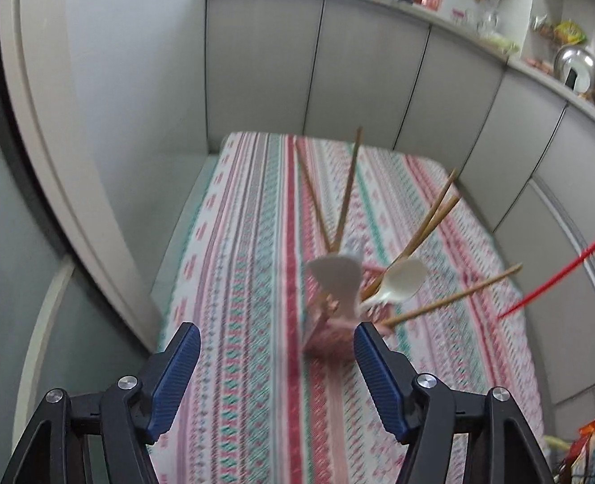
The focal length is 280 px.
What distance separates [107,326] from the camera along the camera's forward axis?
283mm

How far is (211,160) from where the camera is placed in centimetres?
114.3

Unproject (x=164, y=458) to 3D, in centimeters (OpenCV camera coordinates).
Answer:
(-13.3, 22.2, 19.1)

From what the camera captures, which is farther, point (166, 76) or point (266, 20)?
point (266, 20)

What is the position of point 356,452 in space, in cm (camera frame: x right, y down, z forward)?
(7.0, 22.9, 23.3)

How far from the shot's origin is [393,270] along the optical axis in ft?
0.825

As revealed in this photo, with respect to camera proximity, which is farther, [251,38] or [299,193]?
[251,38]

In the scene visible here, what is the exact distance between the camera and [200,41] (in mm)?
727

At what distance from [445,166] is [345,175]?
90.1 centimetres

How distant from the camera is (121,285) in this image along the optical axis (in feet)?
0.949

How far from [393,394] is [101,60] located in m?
0.542

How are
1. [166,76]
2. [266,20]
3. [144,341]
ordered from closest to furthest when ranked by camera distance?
[144,341], [166,76], [266,20]

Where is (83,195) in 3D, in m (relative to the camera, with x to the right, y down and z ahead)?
(-0.199, -0.047, 0.198)

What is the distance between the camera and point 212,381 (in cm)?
26.3

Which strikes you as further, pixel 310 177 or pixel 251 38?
pixel 251 38

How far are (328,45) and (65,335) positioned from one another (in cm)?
106.9

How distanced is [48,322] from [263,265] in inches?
11.14

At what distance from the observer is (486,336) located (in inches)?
13.96

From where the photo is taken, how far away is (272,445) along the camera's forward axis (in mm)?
228

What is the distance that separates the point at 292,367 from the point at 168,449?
17.2 cm

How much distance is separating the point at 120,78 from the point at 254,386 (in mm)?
558

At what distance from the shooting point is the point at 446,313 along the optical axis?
1.229 feet

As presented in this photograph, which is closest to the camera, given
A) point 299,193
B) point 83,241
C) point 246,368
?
point 83,241
